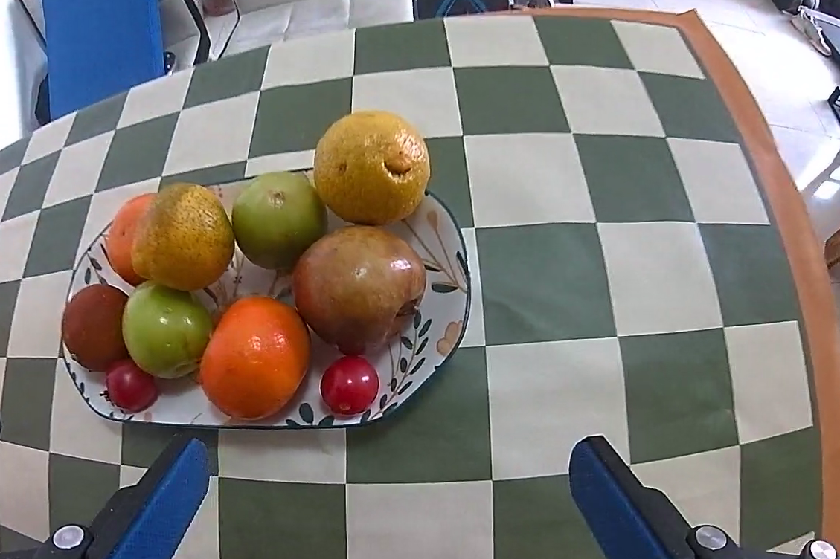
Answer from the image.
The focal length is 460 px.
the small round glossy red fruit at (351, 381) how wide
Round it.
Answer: 1 inch
